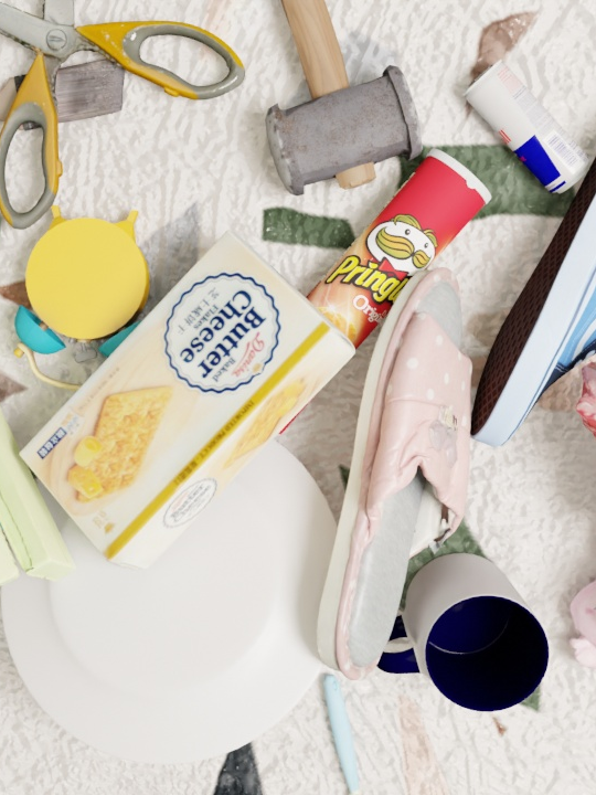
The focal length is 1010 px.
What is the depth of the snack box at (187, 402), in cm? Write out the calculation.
Edges: (298, 291), (78, 526)
Physical size parallel to the image plane ≈ 21.2 cm
Size in pixels = √((298 - 78)² + (526 - 291)²) = 322 px
Distance = focal length · physical size / size in pixels = 1010 · 21.2 / 322 = 66.5 cm
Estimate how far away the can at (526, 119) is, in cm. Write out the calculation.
Edges: (480, 76), (576, 184)
Physical size parallel to the image plane ≈ 9.7 cm
Size in pixels = √((576 - 480)² + (184 - 76)²) = 144 px
Distance = focal length · physical size / size in pixels = 1010 · 9.7 / 144 = 68.0 cm
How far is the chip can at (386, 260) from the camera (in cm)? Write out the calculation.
Edges: (466, 167), (328, 322)
Physical size parallel to the image plane ≈ 14.2 cm
Size in pixels = √((466 - 328)² + (322 - 167)²) = 208 px
Distance = focal length · physical size / size in pixels = 1010 · 14.2 / 208 = 69.0 cm
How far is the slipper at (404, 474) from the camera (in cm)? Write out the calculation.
Edges: (440, 266), (357, 679)
Physical size parallel to the image plane ≈ 27.2 cm
Size in pixels = √((440 - 357)² + (679 - 266)²) = 421 px
Distance = focal length · physical size / size in pixels = 1010 · 27.2 / 421 = 65.3 cm
